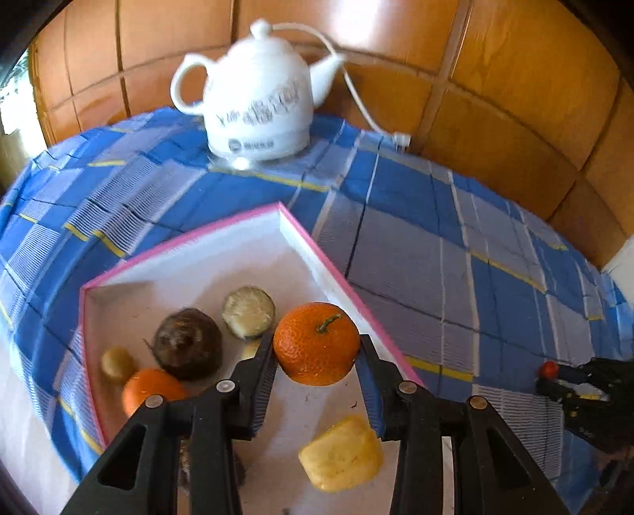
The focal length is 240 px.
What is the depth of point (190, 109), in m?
0.244
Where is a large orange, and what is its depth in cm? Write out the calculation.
Pixel: (316, 338)
Opposite edges: (298, 306), (336, 381)
Size in the image = √((336 - 298)² + (381 - 306)²) = 84 px
Physical size ≈ 3.7 cm
Distance from the camera = focal length · physical size / size in the image = 240 · 3.7 / 84 = 10.6 cm
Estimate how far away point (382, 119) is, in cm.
36.7
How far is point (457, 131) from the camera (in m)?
0.334
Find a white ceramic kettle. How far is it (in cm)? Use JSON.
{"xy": [260, 95], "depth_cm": 21.0}
